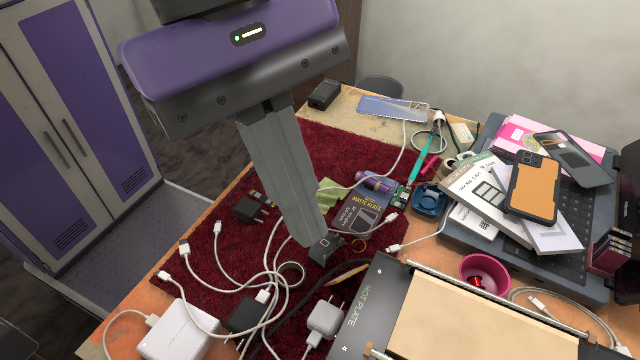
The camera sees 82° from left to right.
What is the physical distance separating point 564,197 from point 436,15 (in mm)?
1318

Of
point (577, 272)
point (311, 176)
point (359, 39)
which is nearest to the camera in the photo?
point (311, 176)

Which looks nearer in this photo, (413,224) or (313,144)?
(413,224)

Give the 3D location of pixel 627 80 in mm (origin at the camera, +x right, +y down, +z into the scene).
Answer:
(1303, -421, 1572)

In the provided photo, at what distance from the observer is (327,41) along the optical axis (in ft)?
0.672

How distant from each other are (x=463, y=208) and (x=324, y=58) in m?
0.486

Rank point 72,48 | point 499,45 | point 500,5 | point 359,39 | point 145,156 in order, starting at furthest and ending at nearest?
point 359,39 → point 499,45 → point 500,5 → point 145,156 → point 72,48

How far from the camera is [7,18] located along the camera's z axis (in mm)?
821

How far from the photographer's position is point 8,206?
95.8cm

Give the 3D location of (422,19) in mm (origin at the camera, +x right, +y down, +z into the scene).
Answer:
(481, -753, 1740)

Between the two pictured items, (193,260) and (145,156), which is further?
(145,156)

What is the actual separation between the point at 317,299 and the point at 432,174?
13.24 inches

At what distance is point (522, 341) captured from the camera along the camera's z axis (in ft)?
1.340

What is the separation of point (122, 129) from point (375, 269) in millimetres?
1034

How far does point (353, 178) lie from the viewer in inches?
27.79

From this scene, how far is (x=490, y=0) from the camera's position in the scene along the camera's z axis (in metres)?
1.576

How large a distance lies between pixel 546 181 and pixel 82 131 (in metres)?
1.165

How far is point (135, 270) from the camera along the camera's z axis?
1208mm

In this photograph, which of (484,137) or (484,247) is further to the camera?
(484,137)

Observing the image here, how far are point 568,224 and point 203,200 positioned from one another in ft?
3.842

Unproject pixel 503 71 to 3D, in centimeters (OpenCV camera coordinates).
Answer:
(86.6, -51.2, 175.1)

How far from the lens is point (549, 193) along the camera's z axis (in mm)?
596

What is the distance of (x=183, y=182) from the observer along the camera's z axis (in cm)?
173.4
